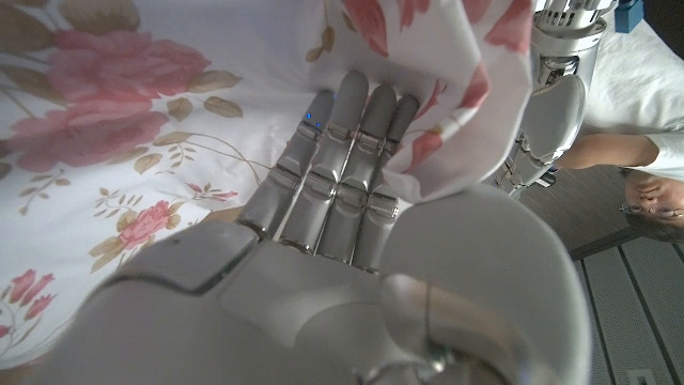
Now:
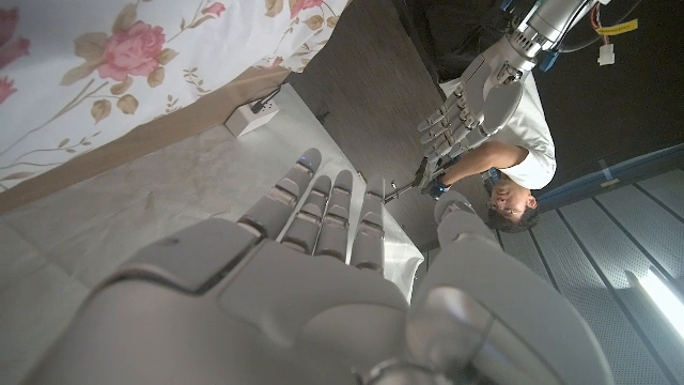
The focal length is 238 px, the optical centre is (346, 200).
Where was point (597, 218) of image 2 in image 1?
out of view
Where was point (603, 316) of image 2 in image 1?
out of view
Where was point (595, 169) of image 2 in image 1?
out of view
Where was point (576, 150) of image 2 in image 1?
out of view
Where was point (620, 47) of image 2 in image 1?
out of view
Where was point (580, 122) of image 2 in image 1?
out of view
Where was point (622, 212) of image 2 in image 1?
out of view
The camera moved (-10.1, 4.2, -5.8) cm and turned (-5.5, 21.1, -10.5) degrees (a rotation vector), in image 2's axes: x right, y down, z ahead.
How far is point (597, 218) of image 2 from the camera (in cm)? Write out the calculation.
Match in image 1: out of view, so can't triangulate
Depth ≈ 153.5 cm
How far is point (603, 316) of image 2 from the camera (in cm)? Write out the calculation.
Match in image 1: out of view, so can't triangulate
Depth ≈ 119.7 cm
